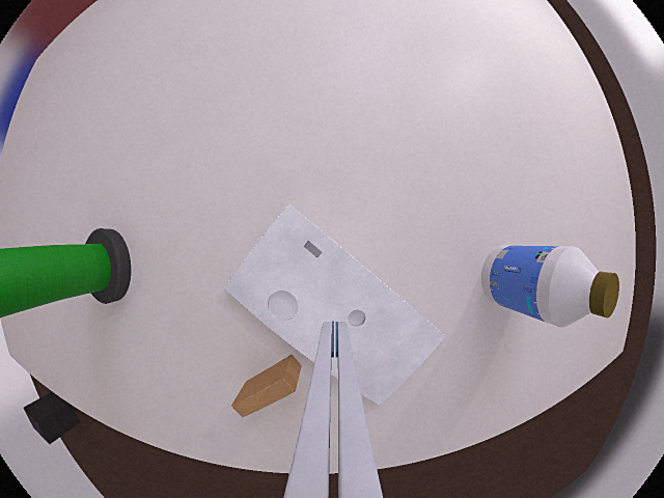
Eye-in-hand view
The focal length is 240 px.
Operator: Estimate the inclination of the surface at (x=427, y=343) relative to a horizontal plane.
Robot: 0 degrees
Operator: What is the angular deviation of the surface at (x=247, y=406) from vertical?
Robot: 89 degrees
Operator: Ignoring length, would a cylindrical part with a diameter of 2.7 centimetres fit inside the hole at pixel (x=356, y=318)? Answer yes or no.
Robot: no
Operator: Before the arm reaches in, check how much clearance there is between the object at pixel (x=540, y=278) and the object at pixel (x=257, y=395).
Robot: 19.6 centimetres
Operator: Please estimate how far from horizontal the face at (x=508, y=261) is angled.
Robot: 90 degrees
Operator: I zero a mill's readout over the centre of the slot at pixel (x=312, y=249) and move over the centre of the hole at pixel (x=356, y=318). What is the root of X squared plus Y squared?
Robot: 7.0 centimetres
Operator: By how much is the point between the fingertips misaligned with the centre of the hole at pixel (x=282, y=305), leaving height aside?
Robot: 4.4 centimetres
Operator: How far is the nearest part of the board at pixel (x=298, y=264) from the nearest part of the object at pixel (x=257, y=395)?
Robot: 1.0 centimetres
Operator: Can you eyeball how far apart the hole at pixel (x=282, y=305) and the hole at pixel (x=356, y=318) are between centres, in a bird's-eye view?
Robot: 6.5 centimetres
